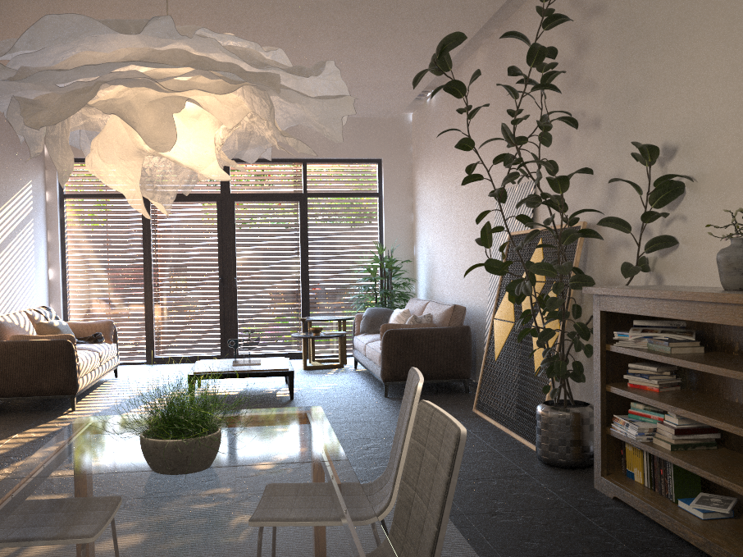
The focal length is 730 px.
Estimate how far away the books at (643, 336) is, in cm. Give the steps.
Edge pixels: (614, 336), (670, 336)
Physical size ~ 31.1 cm
Size in the image = 670 - 614 = 56 px
Distance from the camera = focal length * physical size / size in the image = 730 * 31.1 / 56 = 405.4 cm
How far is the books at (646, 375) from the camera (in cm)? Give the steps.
Edge pixels: (625, 375), (676, 378)
Physical size ~ 28.3 cm
Size in the image = sqrt((676 - 625)**2 + (378 - 375)**2) = 51 px
Distance from the camera = focal length * physical size / size in the image = 730 * 28.3 / 51 = 405.1 cm
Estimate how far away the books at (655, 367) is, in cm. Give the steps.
Edge pixels: (628, 364), (676, 369)
Physical size ~ 26.6 cm
Size in the image = sqrt((676 - 628)**2 + (369 - 364)**2) = 48 px
Distance from the camera = focal length * physical size / size in the image = 730 * 26.6 / 48 = 404.5 cm
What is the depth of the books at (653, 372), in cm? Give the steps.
Edge pixels: (629, 366), (673, 373)
Physical size ~ 24.7 cm
Size in the image = sqrt((673 - 629)**2 + (373 - 366)**2) = 45 px
Distance from the camera = focal length * physical size / size in the image = 730 * 24.7 / 45 = 400.7 cm
